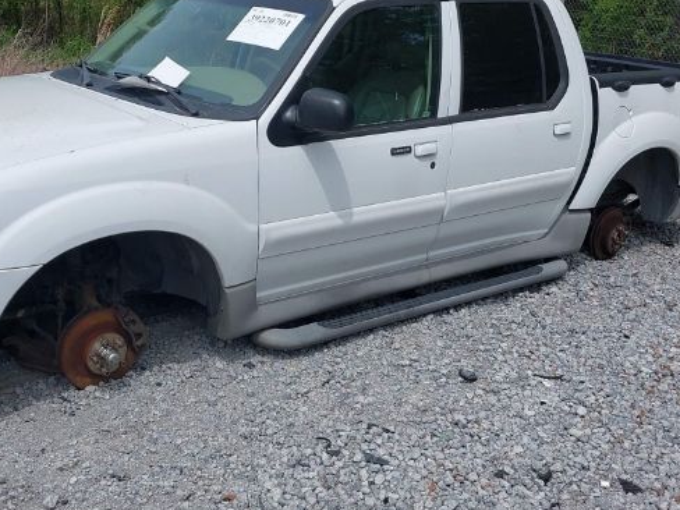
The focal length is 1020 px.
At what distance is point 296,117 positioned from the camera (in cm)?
447

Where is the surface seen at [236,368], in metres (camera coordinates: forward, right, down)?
(4.71, -0.48, 0.52)

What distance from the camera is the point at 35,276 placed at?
4.27 m

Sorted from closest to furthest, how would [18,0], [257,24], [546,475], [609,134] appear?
[546,475], [257,24], [609,134], [18,0]

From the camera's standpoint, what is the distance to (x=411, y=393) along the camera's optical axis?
181 inches

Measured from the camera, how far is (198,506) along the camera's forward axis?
3.62 meters

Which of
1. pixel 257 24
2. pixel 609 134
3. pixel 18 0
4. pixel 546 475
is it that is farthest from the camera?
pixel 18 0

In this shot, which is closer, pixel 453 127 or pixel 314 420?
pixel 314 420

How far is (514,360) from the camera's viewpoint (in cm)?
504

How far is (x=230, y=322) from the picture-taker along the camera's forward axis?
4575 mm

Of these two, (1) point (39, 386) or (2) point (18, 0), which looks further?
(2) point (18, 0)

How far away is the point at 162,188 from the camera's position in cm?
414

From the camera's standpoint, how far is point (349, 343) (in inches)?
200

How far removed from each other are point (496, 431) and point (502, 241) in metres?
1.66

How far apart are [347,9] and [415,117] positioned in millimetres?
670

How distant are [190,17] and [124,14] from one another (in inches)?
379

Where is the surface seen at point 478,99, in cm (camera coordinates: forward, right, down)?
(535, 73, -82)

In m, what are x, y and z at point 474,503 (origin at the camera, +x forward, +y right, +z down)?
(3.82, 0.49, 0.90)

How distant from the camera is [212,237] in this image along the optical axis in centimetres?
433

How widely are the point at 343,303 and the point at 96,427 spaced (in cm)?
146

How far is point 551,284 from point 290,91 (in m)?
2.38

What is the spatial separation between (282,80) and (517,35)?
5.45ft

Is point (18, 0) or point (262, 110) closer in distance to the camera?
point (262, 110)
